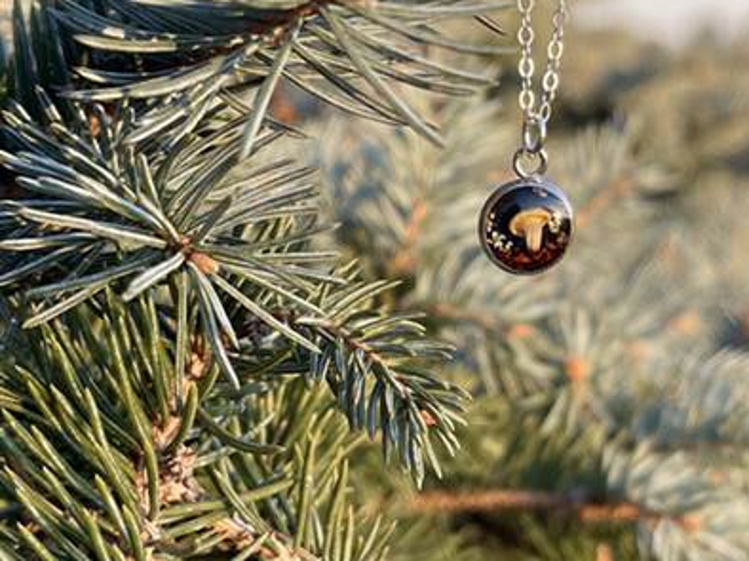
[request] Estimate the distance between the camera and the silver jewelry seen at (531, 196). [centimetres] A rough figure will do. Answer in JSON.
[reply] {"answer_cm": 23}
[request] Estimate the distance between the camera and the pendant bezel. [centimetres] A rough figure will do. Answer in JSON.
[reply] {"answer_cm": 23}
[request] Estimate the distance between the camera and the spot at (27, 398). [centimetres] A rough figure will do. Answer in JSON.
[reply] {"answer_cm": 21}
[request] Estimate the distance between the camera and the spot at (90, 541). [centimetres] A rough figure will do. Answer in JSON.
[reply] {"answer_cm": 20}
